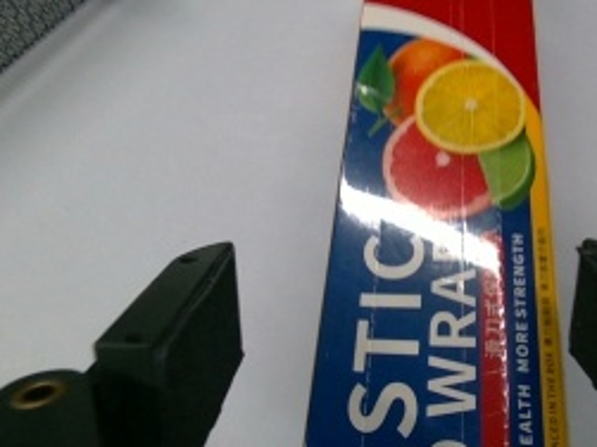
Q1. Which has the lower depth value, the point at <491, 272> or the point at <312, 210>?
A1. The point at <491, 272>

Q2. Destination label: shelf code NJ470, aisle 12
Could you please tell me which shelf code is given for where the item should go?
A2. The shelf code given is NJ470.

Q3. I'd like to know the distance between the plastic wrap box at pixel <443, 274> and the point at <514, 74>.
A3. 0.062 metres

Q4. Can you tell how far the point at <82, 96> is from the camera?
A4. 0.251 metres

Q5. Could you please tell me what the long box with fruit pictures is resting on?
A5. The long box is resting on a plain white surface.

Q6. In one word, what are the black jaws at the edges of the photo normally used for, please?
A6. Gripping

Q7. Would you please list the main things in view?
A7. Cling wrap box, black gripper jaws, pale surface

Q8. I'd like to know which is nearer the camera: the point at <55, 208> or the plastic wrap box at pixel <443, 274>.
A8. The plastic wrap box at pixel <443, 274>

